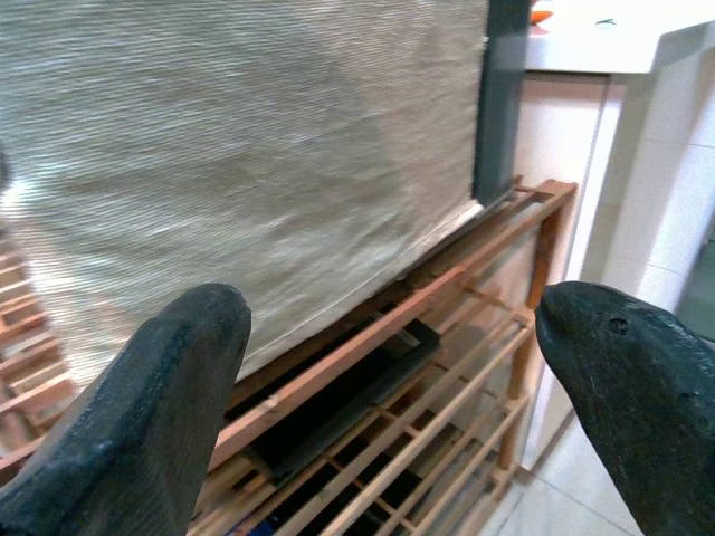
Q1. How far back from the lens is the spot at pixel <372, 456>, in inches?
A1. 17.6

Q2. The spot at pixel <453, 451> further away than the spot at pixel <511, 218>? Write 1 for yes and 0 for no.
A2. 1

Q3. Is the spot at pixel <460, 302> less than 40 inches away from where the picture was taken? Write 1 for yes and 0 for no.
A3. 1

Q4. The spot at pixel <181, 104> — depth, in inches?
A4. 7.4

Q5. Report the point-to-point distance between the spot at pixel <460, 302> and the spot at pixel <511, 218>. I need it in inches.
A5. 7.8

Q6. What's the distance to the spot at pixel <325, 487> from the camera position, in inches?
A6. 16.3

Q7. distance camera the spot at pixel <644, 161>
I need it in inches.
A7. 25.5

